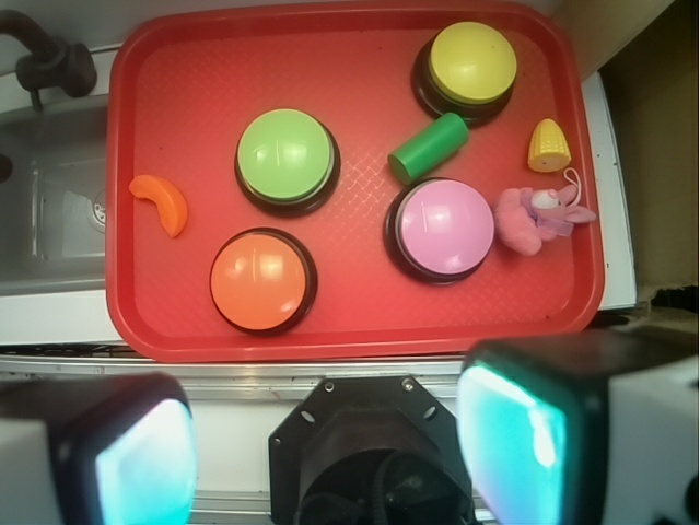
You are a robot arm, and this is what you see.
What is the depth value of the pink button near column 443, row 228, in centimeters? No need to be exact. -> about 27 cm
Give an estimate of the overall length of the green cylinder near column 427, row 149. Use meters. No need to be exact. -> about 0.07 m
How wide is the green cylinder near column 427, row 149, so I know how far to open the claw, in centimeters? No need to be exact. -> about 3 cm
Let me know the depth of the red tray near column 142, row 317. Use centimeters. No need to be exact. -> about 30 cm
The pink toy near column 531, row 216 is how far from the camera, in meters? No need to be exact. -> about 0.28 m
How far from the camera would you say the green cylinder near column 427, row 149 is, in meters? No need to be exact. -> about 0.28 m
